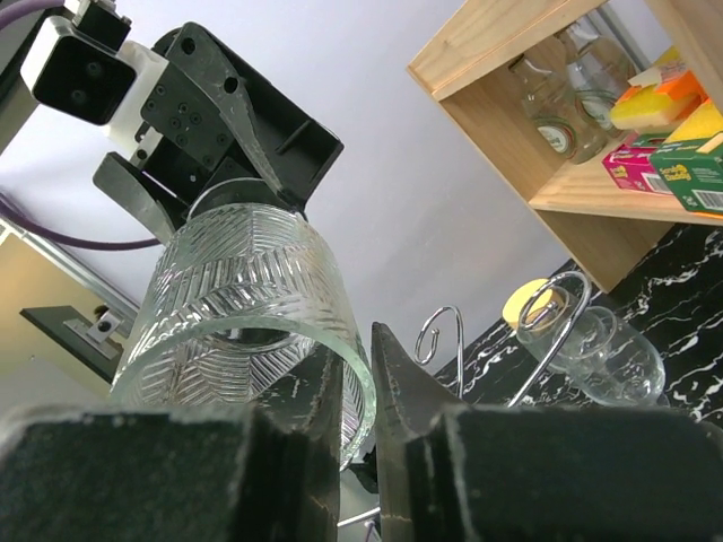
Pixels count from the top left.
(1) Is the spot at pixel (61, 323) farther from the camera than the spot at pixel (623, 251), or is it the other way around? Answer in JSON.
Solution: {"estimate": "spot at pixel (61, 323)"}
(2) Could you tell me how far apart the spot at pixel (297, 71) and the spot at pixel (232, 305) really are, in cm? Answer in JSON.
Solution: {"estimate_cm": 79.8}
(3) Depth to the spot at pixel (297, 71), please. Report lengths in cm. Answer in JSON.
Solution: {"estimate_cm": 80.2}
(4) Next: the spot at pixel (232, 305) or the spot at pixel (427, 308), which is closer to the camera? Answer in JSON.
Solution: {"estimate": "spot at pixel (232, 305)"}
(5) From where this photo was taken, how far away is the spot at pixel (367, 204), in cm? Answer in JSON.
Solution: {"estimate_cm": 88.0}
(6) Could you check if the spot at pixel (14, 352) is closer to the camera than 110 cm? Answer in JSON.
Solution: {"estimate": false}
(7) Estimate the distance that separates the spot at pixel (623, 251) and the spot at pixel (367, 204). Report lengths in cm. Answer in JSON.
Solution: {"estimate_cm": 45.8}
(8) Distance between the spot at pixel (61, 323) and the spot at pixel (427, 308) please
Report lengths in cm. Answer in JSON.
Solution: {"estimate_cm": 72.5}
